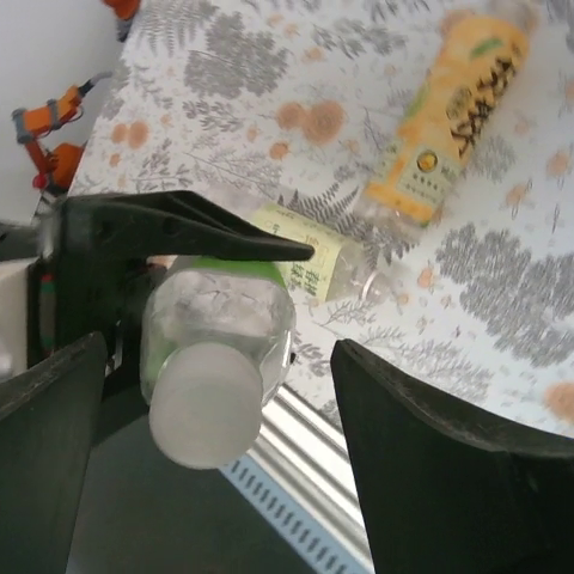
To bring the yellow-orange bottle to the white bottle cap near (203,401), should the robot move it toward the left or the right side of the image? left
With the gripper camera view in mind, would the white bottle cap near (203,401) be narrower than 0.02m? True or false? false
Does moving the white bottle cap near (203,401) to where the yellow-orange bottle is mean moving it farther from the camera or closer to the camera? farther
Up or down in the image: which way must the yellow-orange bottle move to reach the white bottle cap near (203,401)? down
